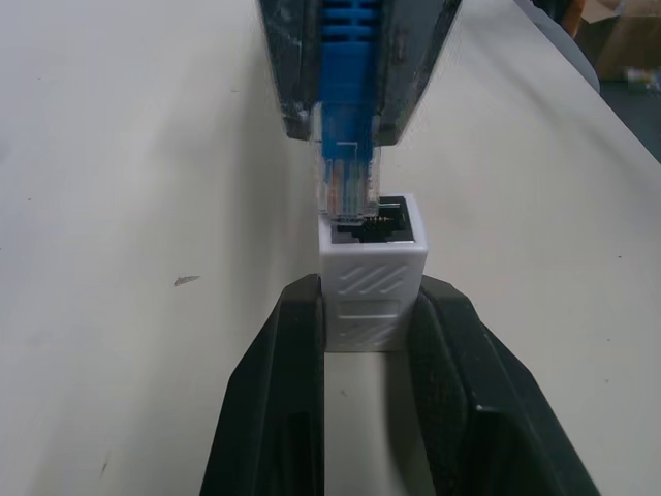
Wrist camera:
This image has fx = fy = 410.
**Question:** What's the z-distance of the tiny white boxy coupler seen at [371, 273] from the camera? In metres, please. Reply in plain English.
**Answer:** 0.077 m, roughly.

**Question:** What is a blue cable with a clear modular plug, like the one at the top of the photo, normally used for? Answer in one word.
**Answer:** Networking

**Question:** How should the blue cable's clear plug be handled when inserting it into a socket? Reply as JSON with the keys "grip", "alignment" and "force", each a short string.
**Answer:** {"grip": "hold firmly by the plug body or boot", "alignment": "line the plug up squarely with the opening, matching the latch to its notch", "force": "push gently and straight in until it clicks"}

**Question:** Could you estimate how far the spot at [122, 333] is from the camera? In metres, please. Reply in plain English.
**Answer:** Somewhere near 0.098 m.

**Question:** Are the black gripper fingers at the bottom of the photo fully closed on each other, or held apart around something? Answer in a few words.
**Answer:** Held apart, gripping a white block

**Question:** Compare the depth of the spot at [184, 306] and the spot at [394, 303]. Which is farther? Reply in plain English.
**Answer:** The spot at [184, 306] is the more distant one.

